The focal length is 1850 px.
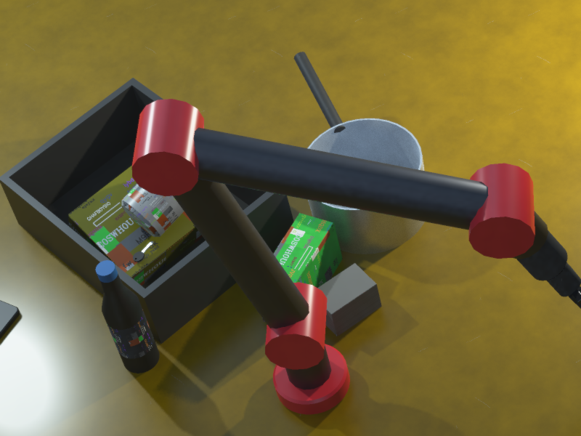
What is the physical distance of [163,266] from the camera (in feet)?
10.08

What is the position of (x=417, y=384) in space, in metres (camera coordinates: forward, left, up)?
(2.836, -0.196, -0.256)

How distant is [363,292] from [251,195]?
308 millimetres

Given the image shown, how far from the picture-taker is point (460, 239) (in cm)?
300.9

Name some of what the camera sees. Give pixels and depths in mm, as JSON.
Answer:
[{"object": "block", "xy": [349, 299], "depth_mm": 2894}]

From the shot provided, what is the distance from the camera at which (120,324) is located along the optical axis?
9.353 feet

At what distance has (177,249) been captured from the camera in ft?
10.05

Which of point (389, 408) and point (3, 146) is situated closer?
point (389, 408)

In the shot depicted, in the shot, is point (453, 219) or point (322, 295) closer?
point (453, 219)

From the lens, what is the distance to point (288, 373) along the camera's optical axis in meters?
2.82

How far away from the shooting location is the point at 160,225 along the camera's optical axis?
2.97m

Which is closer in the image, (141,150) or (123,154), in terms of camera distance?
(141,150)

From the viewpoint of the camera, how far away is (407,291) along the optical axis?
9.706 feet

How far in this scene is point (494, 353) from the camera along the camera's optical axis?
9.344 feet

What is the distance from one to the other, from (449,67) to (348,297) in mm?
572

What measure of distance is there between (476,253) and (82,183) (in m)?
0.72

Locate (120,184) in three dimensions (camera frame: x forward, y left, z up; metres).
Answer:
(3.070, 0.283, 0.056)

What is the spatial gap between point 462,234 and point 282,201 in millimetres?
299
